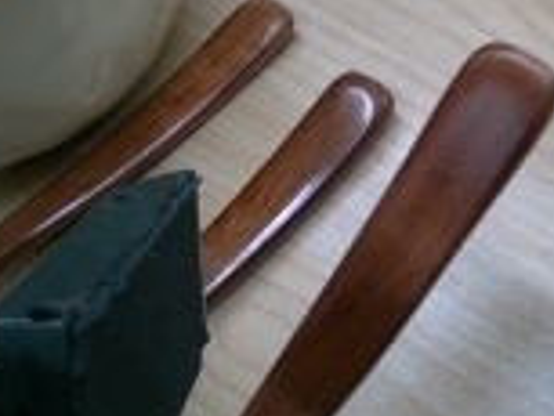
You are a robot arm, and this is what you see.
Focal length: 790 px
Operator: From point <74, 146>, how far is point <378, 146> in cm? A rough figure will do. Use a full sentence.
Robot: distance from point <74, 146> to point <378, 146> is roughly 7 cm
Operator: Work out how far point <74, 146> is from the camera's viewpoint. Give it in cm. A rough figure will do. Use a full sentence.
Robot: From the viewpoint of this photo, point <74, 146> is 19 cm away.
Operator: Please tell me the depth of point <251, 338> as seen from the camera. Give it in cm. A rough figure will do. Use a full sentence.
Robot: Looking through the camera, point <251, 338> is about 16 cm away.
Operator: Need to know if point <378, 146> is further from the camera than point <85, 392>. (yes/no)
Robot: Yes
Operator: Straight-line distance, point <251, 338> to point <106, 23> in cm? A rough figure will do. Use a full sentence.
Robot: Point <106, 23> lies at a distance from point <251, 338> of about 7 cm.
Operator: how far away is point <349, 197> from the camera in this shot
Give it in cm. A rough figure will do. Use a full sentence.
Robot: From where the picture was taken, point <349, 197> is about 17 cm away.
Operator: What is the depth value of point <106, 23> in cm? A rough figure will do. Use a full sentence.
Robot: The camera sees point <106, 23> at a depth of 16 cm.
Operator: Work out how far point <349, 197> is from point <429, 103>. Give it in cm. A rough figure will do. Use a full sentence.
Robot: Measured in 3D, the distance from point <349, 197> to point <429, 103> is 3 cm.
